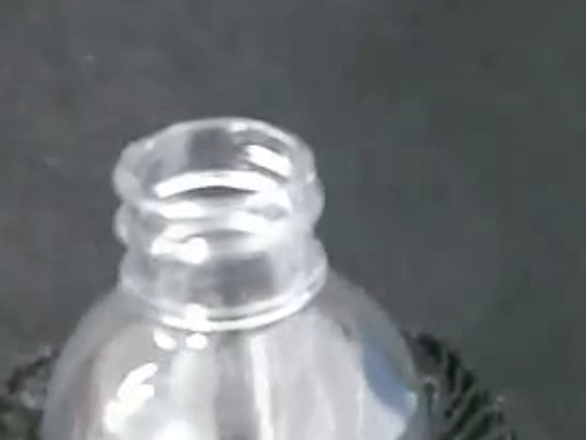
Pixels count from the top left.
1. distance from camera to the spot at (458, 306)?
About 20.6 cm from the camera.
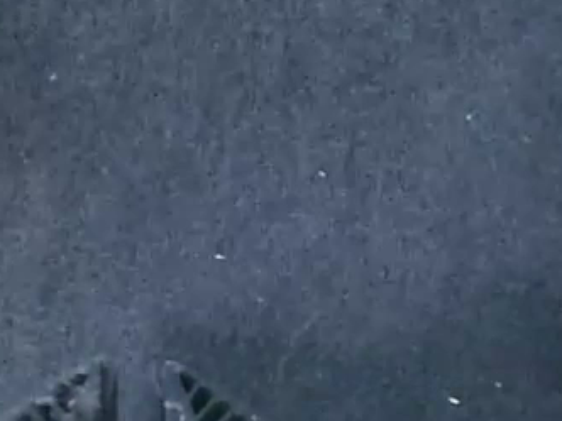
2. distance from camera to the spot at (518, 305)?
About 15.4 cm from the camera.
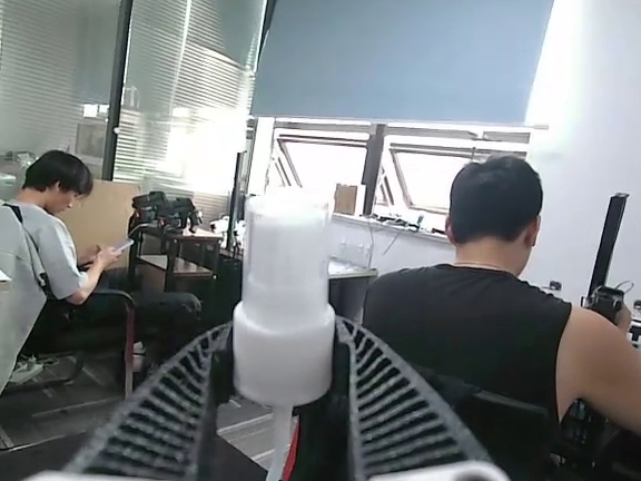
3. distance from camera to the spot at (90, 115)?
About 263.1 cm from the camera.
